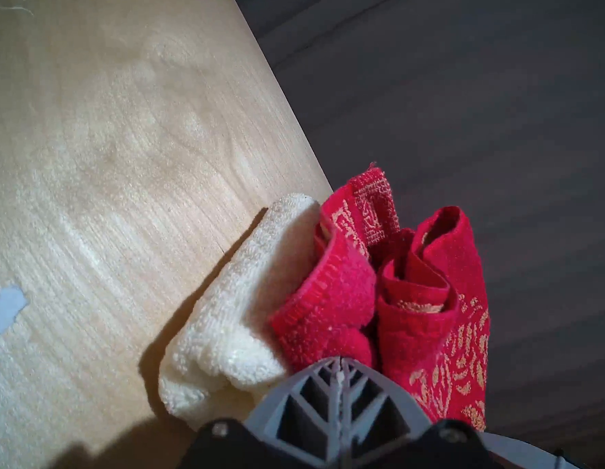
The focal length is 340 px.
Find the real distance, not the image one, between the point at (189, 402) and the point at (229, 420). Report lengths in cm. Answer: 4.7 cm
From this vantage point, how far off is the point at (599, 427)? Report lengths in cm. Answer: 90.5 cm
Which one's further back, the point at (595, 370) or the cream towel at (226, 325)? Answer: The point at (595, 370)
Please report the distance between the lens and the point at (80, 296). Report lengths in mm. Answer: 117 mm
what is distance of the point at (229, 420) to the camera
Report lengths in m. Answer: 0.079 m
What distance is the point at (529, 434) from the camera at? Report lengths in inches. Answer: 39.4 in
